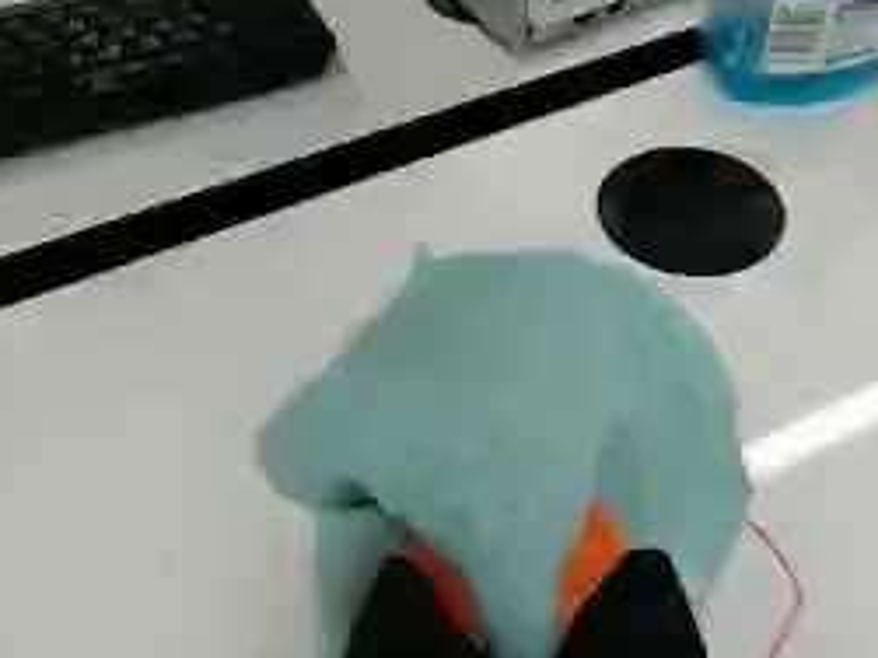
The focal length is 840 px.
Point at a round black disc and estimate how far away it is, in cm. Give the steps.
Location: (680, 211)
Edges: (599, 211), (781, 211)
Apparent size = 781 − 599 = 182 px
Real size ≈ 8.8 cm
Depth = focal length × real size / apparent size = 840 × 8.8 / 182 = 40.6 cm
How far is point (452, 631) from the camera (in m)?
0.13
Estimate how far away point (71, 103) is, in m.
0.41
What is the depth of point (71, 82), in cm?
41.3
